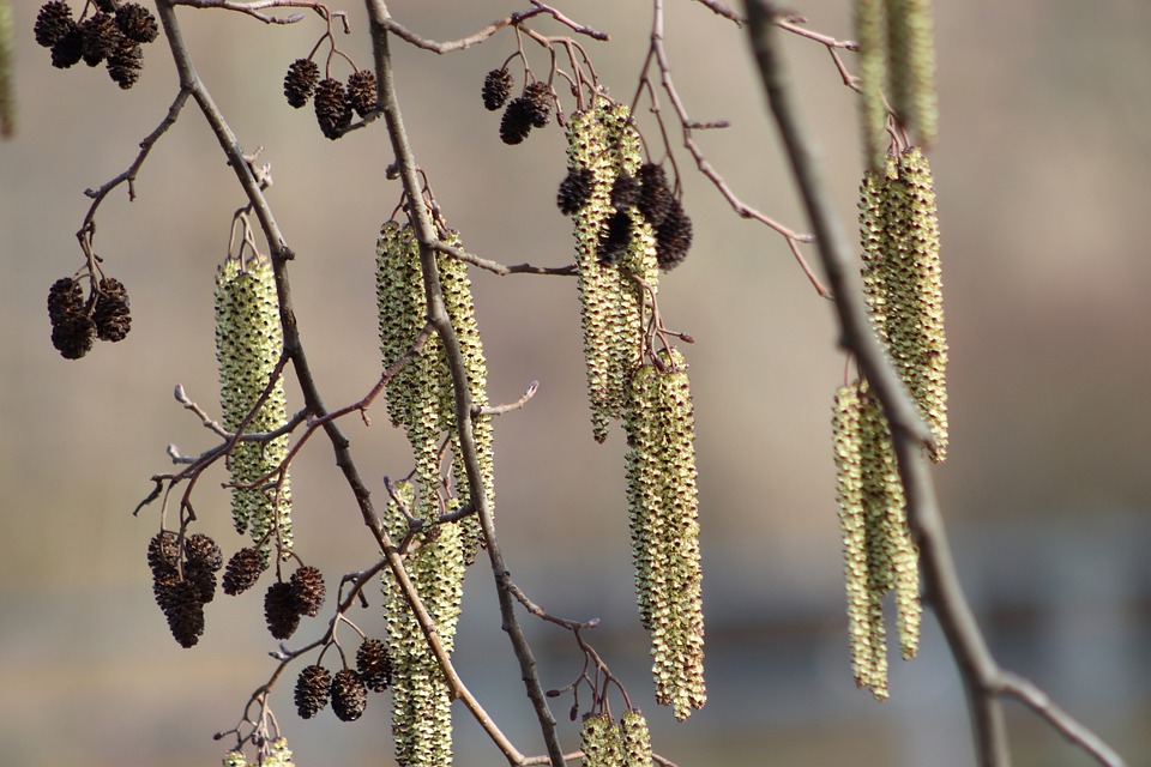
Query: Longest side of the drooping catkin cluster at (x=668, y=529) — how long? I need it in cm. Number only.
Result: 7.7
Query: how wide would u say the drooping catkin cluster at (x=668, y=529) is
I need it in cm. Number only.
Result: 1.4
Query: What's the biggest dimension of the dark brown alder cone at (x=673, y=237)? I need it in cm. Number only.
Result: 1.5
